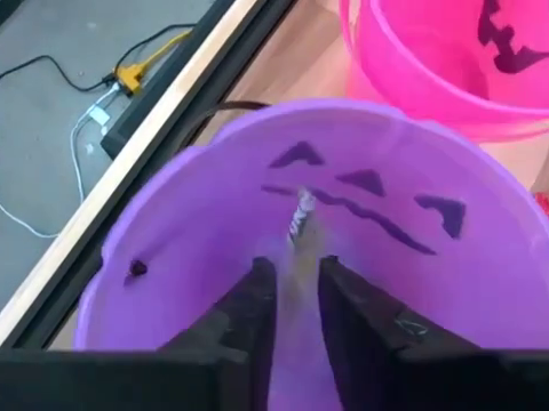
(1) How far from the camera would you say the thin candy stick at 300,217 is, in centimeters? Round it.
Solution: 23 cm
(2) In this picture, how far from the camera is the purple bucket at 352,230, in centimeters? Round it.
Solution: 24 cm
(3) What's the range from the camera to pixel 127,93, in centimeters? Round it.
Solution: 114 cm
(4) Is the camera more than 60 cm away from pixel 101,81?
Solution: Yes
